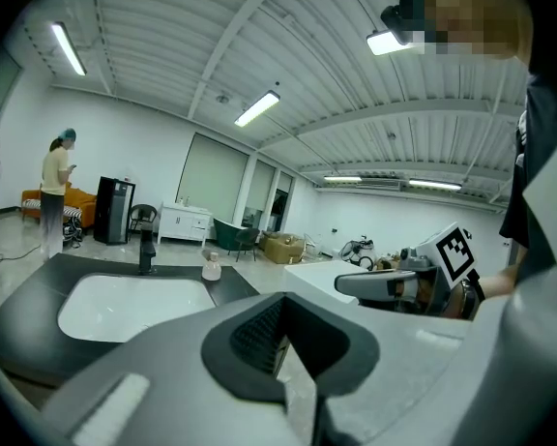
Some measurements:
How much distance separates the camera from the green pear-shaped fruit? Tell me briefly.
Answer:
I'd need a view that shows the green pear-shaped fruit, and this one doesn't.
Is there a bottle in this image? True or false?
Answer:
True.
